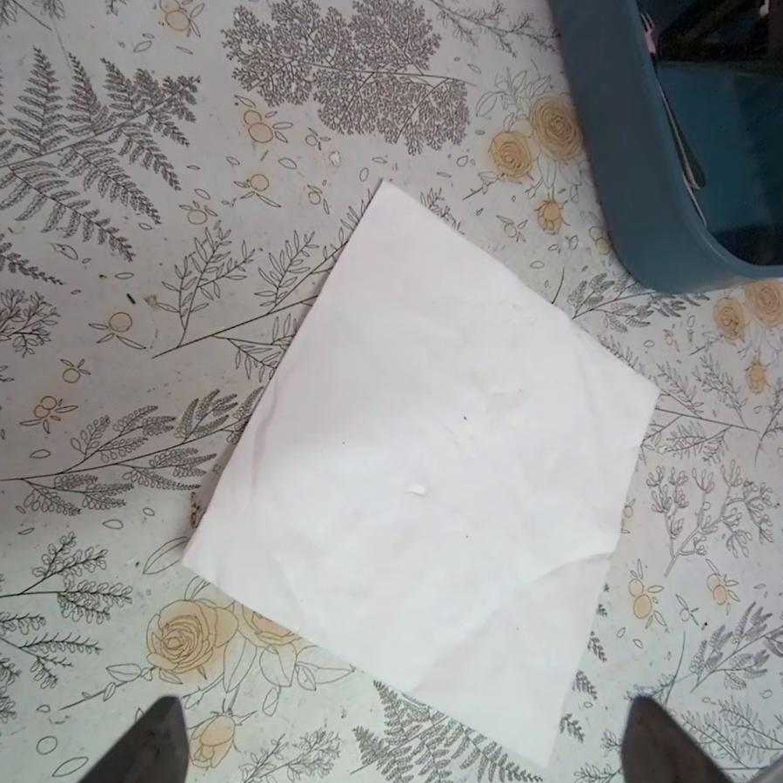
width across the napkin: 19.4 centimeters.
lens-to-napkin distance: 28.2 centimeters.
the tabletop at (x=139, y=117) distance from viewpoint: 26.0 centimeters.
